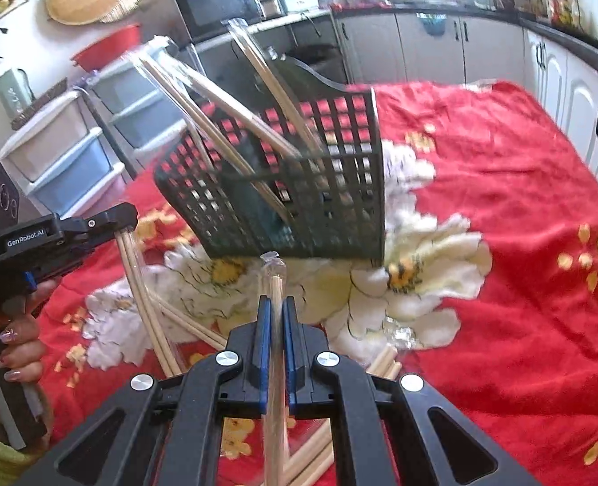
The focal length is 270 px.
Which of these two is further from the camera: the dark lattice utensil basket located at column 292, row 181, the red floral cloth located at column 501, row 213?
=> the red floral cloth
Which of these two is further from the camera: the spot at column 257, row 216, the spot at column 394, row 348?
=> the spot at column 257, row 216
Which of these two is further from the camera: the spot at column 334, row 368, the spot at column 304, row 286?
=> the spot at column 304, row 286
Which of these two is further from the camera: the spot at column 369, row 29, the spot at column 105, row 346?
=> the spot at column 369, row 29
